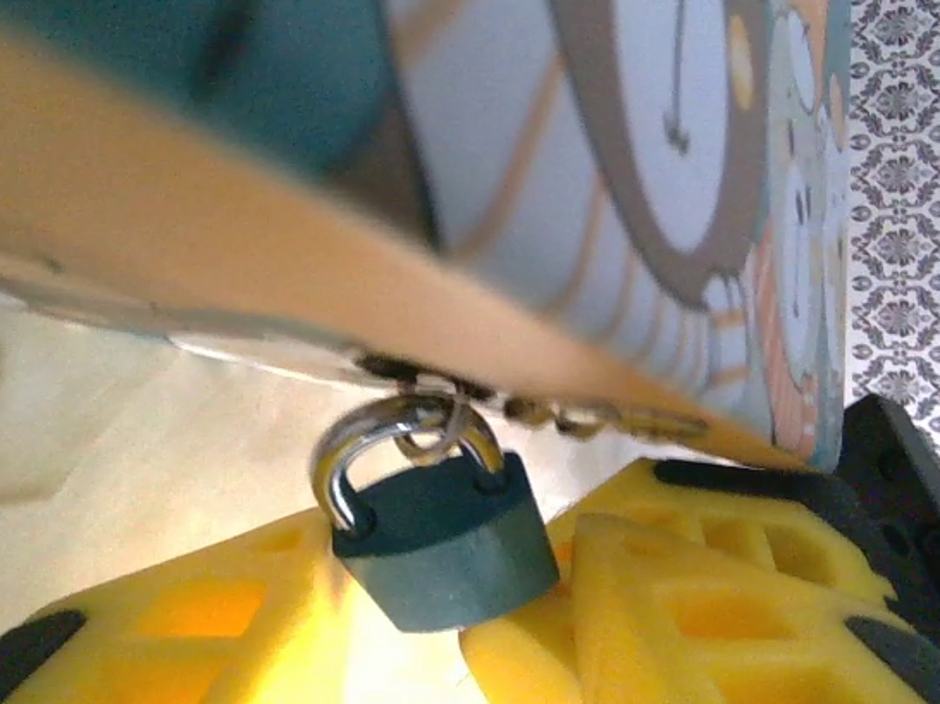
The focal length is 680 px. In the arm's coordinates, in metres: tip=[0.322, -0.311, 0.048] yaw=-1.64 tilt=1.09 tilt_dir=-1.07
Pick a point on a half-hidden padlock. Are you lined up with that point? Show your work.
Half-hidden padlock: pixel (445, 541)
Where the gripper would land, going straight down: (299, 509)
Error right in the picture ≈ -0.016 m (measured parallel to the ground, though from here the point appears right of the landing spot)
Error up in the picture ≈ 0.006 m (measured parallel to the ground, though from here the point appears below the landing spot)
Picture right, in the arm's axes = (cos(yaw), sin(yaw)) = (cos(-1.64), sin(-1.64)) = (-0.069, -0.998)
Picture up, in the arm's axes = (-sin(yaw), cos(yaw)) = (0.998, -0.069)
Move = error right × picture right + error up × picture up = -0.016 × (-0.069, -0.998) + 0.006 × (0.998, -0.069) = (0.007, 0.016) m
Target = tip + move = (0.322, -0.311) + (0.007, 0.016) = (0.329, -0.295) m
Length of the move = √(0.007² + 0.016²) = 0.017 m
Lined up (within 0.02 m)? 0.017 < 0.02, so yes
